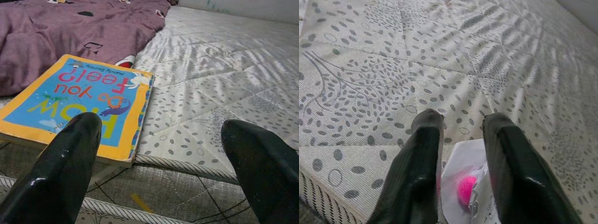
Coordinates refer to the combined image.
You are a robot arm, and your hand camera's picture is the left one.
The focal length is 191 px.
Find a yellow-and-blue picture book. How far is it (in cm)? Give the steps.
Pixel: (80, 103)
Opposite edges: (22, 91), (144, 119)
Apparent size = √((144 − 22)² + (119 − 91)²) = 125 px
True size ≈ 17.0 cm
Depth = focal length × true size ÷ apparent size = 191 × 17.0 ÷ 125 = 26.0 cm
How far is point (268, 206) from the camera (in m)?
0.064
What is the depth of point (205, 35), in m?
0.723
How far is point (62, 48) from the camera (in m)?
0.344
